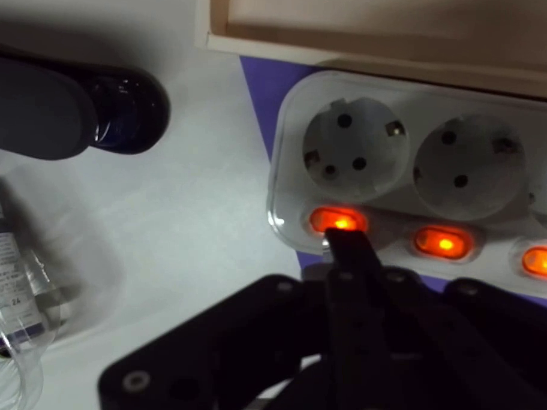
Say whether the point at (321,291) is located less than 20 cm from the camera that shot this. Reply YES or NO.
YES
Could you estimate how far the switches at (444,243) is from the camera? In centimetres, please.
17.4 cm
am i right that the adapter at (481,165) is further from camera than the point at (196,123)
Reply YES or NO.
NO
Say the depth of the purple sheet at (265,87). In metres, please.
0.204 m
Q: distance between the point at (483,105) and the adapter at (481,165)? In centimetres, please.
2.9 cm
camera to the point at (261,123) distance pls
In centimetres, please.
20.9 cm
